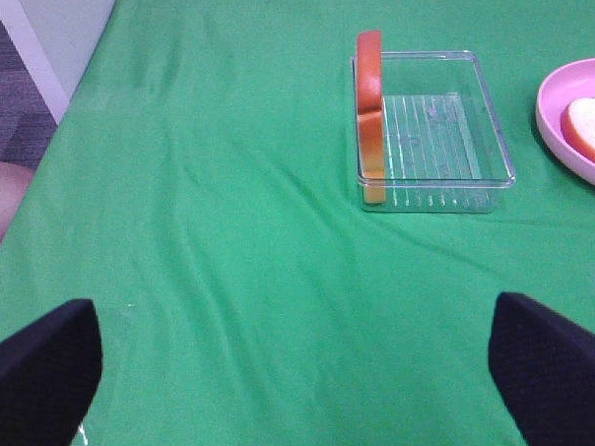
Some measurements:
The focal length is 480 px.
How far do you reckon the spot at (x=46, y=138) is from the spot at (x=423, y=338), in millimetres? 1683 millimetres.
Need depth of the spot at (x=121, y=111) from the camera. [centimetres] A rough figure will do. 56 centimetres.
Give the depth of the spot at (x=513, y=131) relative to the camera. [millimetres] 517 millimetres.
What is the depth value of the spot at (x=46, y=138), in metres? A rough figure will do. 1.70 metres.
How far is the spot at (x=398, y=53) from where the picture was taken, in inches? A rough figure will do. 21 inches.
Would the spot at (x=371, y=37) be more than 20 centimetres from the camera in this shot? Yes.
